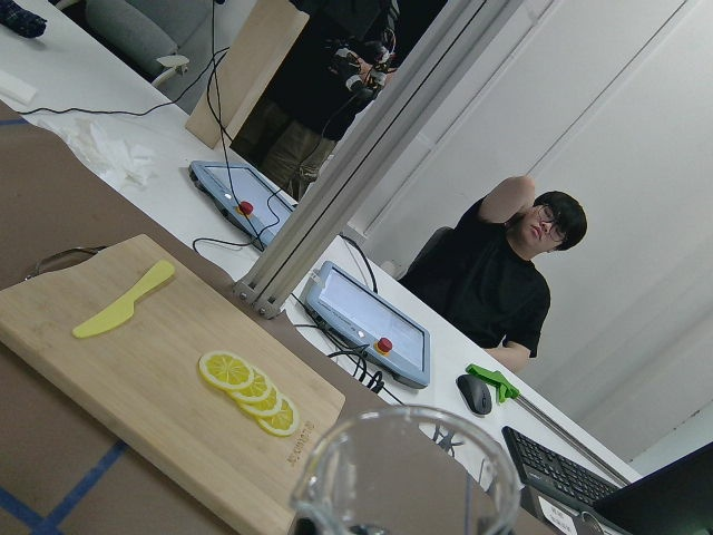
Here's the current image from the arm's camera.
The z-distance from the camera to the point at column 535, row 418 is 1.30 m.
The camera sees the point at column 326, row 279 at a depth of 1.08 m.
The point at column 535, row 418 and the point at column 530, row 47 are 1.67 m apart.
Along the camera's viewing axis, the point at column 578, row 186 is 2.40 m out.
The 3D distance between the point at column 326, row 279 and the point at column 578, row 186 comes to 1.76 m.
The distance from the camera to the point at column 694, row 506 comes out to 0.79 m.
